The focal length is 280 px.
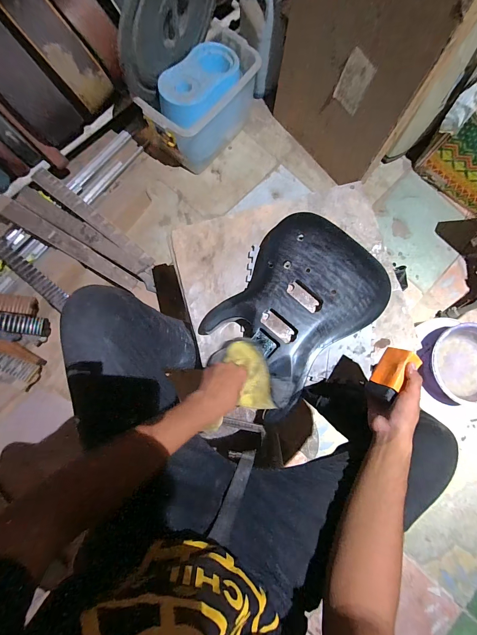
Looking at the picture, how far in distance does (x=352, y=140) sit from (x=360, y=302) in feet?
2.35

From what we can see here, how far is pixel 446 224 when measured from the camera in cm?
114.8

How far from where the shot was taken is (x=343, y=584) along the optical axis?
330mm

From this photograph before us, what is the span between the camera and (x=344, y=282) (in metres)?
0.61

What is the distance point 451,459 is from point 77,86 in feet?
4.45

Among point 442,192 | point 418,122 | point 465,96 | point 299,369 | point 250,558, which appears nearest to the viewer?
point 250,558

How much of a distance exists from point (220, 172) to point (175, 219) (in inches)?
10.53

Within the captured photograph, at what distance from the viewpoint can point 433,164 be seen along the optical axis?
3.614ft

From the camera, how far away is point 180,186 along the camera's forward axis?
46.27 inches

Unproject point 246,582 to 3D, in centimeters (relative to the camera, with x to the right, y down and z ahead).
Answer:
(1.1, 30.4, 30.9)

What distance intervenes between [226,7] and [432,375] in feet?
5.20

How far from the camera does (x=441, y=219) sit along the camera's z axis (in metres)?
1.15

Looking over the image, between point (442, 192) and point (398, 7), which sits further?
point (442, 192)

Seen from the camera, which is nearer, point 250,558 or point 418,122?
point 250,558

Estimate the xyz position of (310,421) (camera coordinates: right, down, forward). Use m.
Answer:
(0.268, 0.382, 0.994)

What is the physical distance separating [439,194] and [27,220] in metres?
1.56

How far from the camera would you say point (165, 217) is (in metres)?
1.15

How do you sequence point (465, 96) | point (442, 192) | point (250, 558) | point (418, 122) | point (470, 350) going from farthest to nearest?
point (442, 192), point (418, 122), point (465, 96), point (470, 350), point (250, 558)

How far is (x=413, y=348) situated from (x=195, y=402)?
0.53 metres

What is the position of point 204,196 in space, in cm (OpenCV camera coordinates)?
(-12.6, -47.4, 116.8)

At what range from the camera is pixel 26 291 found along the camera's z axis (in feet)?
3.25

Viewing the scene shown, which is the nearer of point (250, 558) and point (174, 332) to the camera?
point (250, 558)

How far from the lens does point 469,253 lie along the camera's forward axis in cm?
109.3
